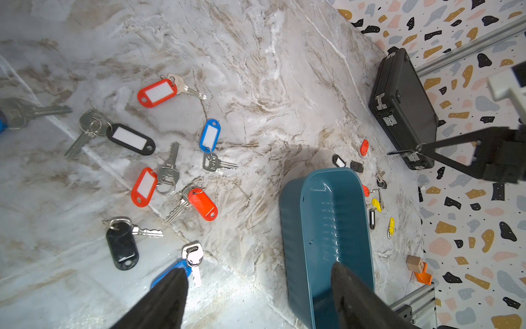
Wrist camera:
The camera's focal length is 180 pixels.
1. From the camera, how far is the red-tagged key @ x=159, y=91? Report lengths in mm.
Around 230 mm
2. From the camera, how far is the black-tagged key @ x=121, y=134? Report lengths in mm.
Around 205 mm
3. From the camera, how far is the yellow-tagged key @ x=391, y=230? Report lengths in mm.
Around 514 mm
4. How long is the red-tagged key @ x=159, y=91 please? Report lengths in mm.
Around 47 mm
